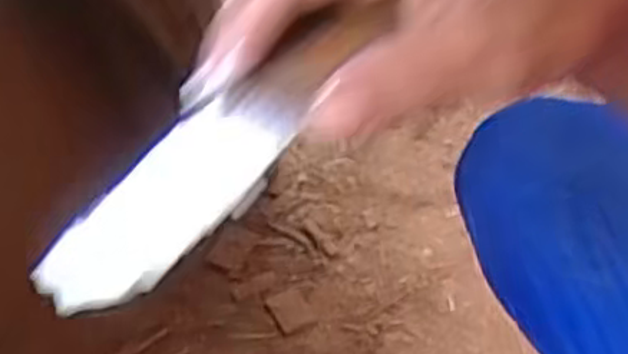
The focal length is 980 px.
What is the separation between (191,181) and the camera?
10.31 inches

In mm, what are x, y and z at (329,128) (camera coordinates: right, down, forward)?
(4, -14, 289)

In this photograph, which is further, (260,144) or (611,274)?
(611,274)

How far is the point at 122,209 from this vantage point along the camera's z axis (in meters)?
0.25

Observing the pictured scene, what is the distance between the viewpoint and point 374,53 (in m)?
0.29

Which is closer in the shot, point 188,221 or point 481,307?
point 188,221

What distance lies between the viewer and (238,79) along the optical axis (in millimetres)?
293

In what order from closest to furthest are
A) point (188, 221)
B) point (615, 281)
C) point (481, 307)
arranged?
point (188, 221) → point (615, 281) → point (481, 307)

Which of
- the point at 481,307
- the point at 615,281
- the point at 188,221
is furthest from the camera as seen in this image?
the point at 481,307

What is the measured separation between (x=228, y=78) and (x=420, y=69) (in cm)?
5.8

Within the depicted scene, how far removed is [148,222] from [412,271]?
32.00 inches

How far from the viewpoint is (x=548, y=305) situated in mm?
624

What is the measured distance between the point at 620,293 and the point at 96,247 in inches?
17.32

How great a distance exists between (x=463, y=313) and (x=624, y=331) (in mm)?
414

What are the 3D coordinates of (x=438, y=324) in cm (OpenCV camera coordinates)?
(12.8, 15.3, 100.5)

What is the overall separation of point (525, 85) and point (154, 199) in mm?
126

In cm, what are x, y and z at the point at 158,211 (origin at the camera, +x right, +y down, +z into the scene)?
(-4.0, 0.9, 25.4)

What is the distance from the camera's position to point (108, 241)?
0.798 feet

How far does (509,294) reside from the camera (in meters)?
0.64

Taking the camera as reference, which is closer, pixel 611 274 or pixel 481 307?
pixel 611 274

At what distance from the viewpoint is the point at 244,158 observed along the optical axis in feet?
0.89

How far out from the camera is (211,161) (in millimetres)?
269
